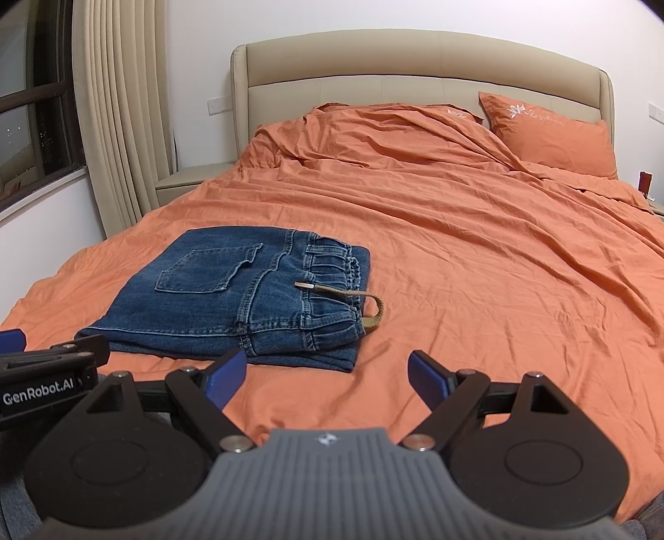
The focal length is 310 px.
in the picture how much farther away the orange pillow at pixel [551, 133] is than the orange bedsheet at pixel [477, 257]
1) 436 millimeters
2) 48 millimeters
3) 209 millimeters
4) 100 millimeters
1
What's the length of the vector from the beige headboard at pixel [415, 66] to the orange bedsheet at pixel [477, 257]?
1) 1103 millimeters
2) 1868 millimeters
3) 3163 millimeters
1
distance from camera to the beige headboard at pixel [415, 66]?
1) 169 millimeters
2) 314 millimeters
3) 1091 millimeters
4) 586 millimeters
3
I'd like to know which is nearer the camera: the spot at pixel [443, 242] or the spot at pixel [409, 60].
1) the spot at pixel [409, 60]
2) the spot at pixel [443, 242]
2
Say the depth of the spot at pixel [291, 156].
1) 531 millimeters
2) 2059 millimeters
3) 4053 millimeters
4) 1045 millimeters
4
